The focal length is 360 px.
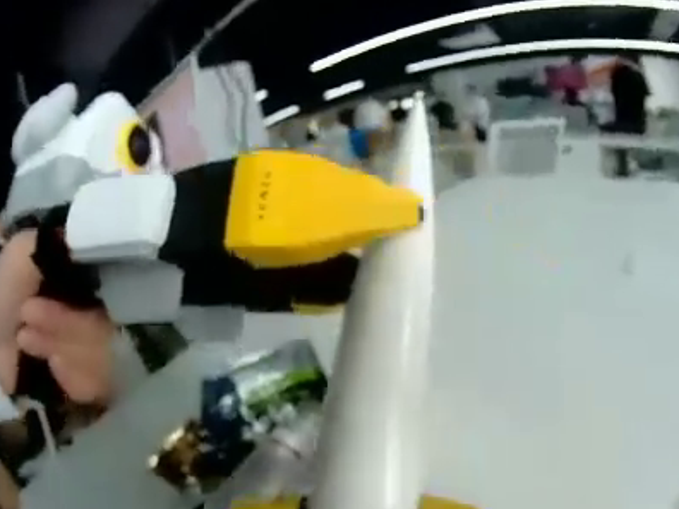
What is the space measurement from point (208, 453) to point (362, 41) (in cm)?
427.9

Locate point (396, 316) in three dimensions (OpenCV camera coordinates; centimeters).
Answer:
(1.6, 1.7, 9.6)

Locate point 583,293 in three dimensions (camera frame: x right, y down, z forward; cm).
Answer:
(22.8, 2.7, 28.6)

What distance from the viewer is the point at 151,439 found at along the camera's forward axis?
26.6 cm

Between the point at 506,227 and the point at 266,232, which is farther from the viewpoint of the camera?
the point at 506,227

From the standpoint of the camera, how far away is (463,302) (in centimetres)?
33.6

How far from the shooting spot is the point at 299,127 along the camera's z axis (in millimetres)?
3815

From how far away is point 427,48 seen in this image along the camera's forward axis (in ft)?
11.53

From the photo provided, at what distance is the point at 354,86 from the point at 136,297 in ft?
14.08

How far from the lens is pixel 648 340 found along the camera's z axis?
7.73 inches

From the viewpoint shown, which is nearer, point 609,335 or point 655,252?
point 609,335

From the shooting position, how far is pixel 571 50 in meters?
2.76

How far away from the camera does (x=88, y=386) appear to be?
0.13m

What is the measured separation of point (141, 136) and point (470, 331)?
0.900 feet

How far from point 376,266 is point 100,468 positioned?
12.96 inches

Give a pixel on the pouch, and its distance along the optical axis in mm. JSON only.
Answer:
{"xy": [259, 388], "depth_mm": 290}

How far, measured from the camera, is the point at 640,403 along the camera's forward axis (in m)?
0.15

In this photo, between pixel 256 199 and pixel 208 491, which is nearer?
pixel 256 199
